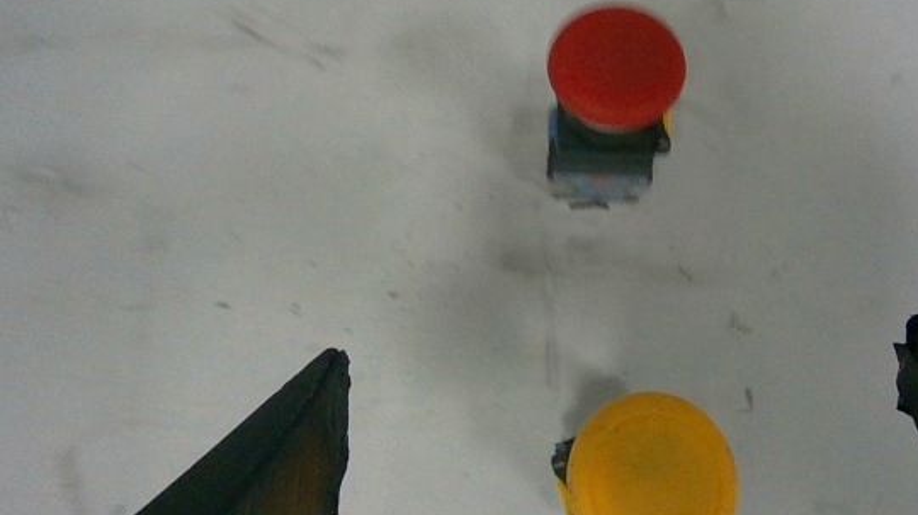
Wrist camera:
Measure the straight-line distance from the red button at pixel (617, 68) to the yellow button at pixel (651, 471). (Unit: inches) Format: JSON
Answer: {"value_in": 4.0}
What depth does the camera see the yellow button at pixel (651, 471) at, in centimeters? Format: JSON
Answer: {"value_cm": 14.9}
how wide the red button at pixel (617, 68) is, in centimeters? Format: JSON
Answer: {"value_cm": 3.7}
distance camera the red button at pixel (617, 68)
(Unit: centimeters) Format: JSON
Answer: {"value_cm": 18.5}
